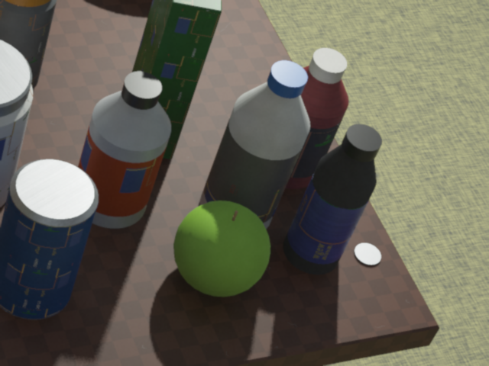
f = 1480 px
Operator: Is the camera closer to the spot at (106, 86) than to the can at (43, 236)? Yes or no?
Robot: No
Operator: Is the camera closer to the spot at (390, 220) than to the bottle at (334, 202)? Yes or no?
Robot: No
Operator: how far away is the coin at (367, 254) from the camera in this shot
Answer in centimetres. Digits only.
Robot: 130
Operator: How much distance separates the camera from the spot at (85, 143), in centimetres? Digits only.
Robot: 121
